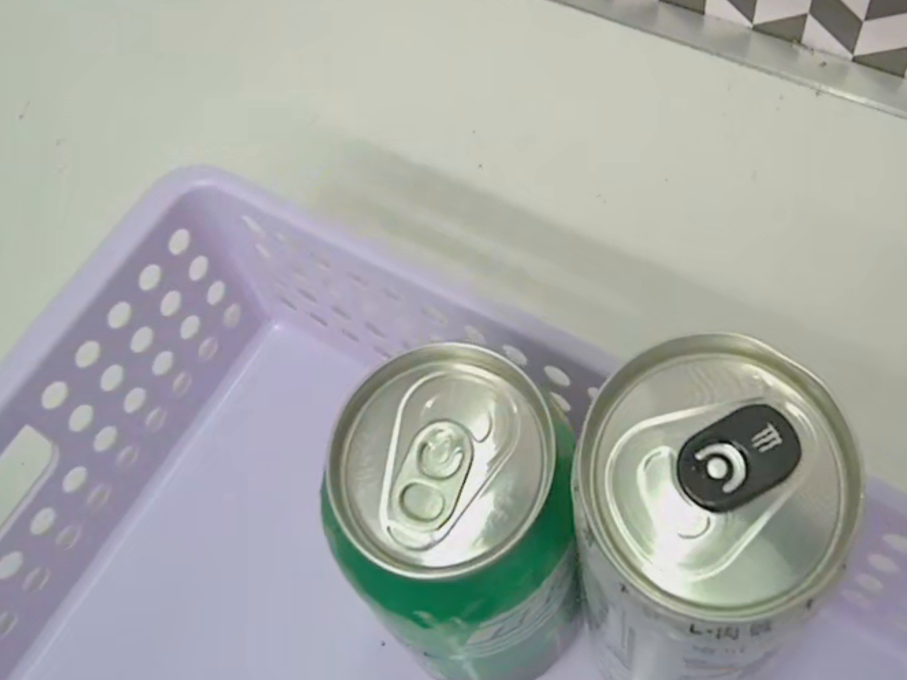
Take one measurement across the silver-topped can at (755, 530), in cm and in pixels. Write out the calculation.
True size ≈ 5.3 cm
Opposite edges: (577, 530), (857, 530)
Size in pixels = 857 − 577 = 280 px
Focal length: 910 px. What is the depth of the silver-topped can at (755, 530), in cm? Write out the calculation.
Depth = focal length × true size ÷ size in pixels = 910 × 5.3 ÷ 280 = 17.2 cm
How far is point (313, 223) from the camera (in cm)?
29.1
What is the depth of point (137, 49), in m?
0.459
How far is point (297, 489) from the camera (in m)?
0.333
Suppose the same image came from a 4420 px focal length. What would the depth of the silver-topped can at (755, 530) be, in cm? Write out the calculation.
Depth = focal length × true size ÷ size in pixels = 4420 × 5.3 ÷ 280 = 83.7 cm
